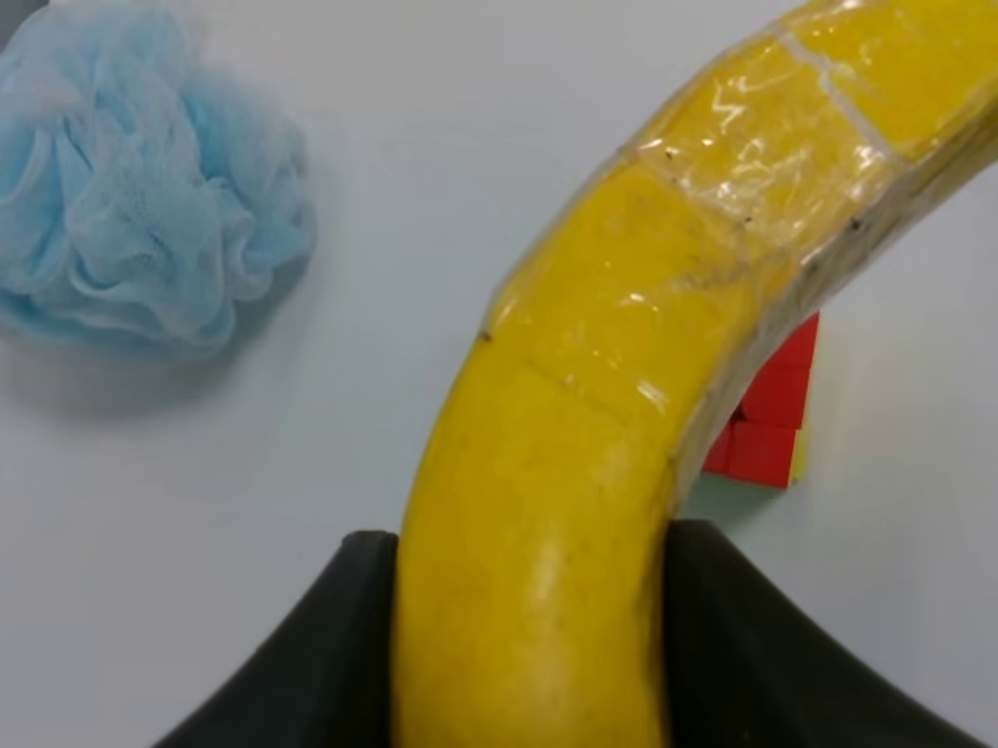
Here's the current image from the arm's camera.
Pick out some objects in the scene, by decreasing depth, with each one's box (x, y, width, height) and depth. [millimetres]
blue mesh bath sponge: [0, 3, 313, 355], 317 mm
red puzzle cube: [703, 315, 116, 173], 287 mm

